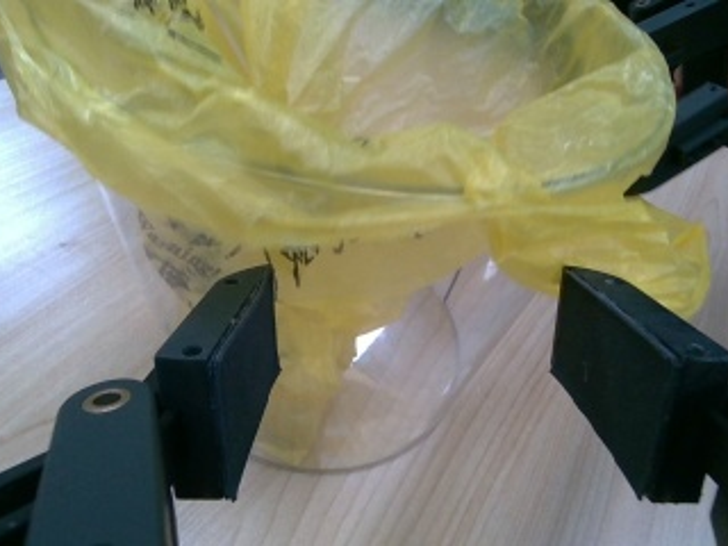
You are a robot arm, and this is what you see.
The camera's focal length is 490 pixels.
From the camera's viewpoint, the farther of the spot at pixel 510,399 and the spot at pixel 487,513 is the spot at pixel 510,399.
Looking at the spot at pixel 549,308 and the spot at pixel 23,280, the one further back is the spot at pixel 549,308.
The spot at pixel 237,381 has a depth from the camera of 7.7 centimeters.
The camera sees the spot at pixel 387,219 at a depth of 9.7 centimeters.
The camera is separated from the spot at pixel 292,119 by 9.6 centimeters.
